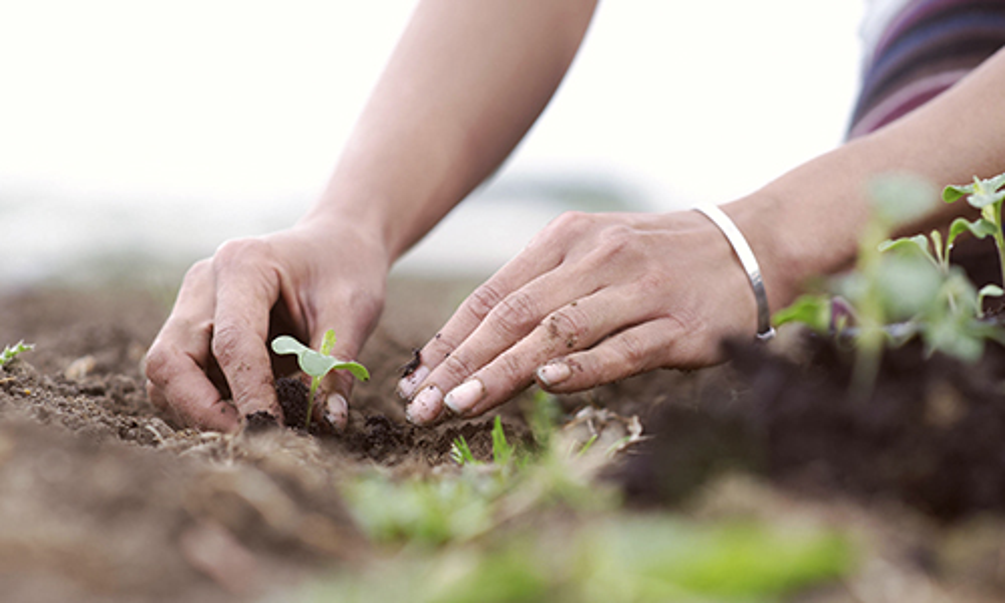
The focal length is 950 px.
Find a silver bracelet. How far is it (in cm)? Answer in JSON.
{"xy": [746, 264], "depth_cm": 42.3}
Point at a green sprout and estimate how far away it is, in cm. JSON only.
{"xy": [318, 362], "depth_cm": 37.7}
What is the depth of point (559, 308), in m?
0.411
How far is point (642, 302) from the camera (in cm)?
41.0
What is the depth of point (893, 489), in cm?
25.7
